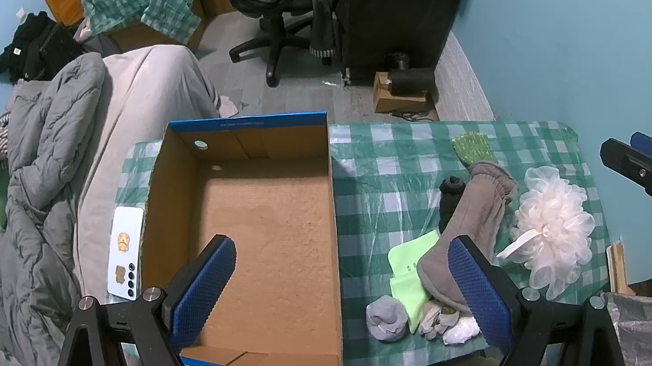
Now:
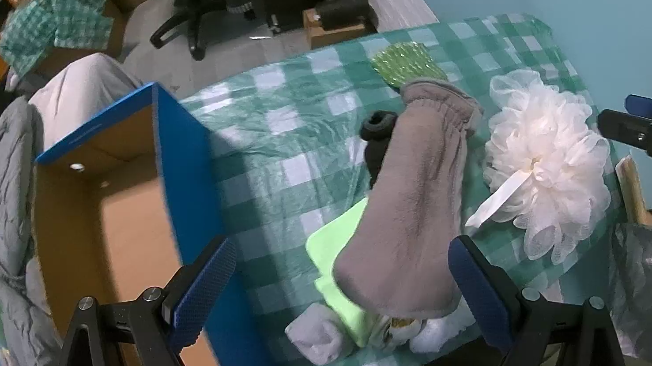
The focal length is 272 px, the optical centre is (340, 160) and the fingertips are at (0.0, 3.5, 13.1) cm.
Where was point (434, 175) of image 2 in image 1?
[484, 222]
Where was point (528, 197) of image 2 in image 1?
[537, 247]
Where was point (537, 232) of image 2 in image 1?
[538, 269]
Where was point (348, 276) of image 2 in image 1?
[427, 270]
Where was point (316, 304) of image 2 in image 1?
[387, 295]
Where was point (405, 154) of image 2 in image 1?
[472, 204]
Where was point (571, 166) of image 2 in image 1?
[567, 230]
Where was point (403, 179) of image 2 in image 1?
[469, 218]
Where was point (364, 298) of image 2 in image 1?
[434, 286]
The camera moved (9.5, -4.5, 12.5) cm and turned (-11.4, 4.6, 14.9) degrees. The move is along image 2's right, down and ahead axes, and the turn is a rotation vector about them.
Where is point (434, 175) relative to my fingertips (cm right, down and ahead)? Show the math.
Match in image 1: (484, 222)
Lens distortion: too large to triangulate
Depth: about 21.4 cm
Right of the camera: about 7.7 cm
Down from the camera: about 1.3 cm
Offset = (right, down, depth) - fingertips = (7.7, 1.3, 21.4) - (0.0, 3.5, 13.1) = (7.7, -2.2, 8.3) cm
Between the fingers? no
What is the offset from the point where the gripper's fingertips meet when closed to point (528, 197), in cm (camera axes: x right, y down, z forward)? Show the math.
Match in image 1: (537, 247)
Lens distortion: too large to triangulate
Depth: about 20.2 cm
Right of the camera: about 17.0 cm
Down from the camera: about 3.4 cm
Offset = (right, down, depth) - fingertips = (17.0, 3.4, 20.2) - (0.0, 3.5, 13.1) = (17.0, -0.1, 7.1) cm
Between the fingers? no
